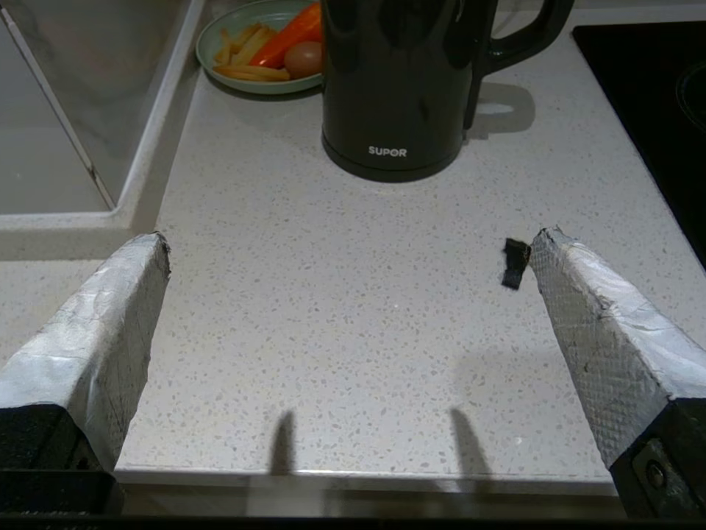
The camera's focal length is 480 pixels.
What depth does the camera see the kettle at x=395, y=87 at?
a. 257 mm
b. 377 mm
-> b. 377 mm
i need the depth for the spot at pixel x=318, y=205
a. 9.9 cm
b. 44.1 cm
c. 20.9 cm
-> b. 44.1 cm
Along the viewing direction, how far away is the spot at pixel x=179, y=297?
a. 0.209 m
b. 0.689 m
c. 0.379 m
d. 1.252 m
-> c. 0.379 m
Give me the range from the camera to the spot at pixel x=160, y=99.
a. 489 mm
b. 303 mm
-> a. 489 mm
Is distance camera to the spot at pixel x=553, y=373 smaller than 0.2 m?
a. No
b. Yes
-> a. No
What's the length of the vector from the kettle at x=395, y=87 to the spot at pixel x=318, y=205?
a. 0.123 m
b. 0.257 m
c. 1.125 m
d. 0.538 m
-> a. 0.123 m
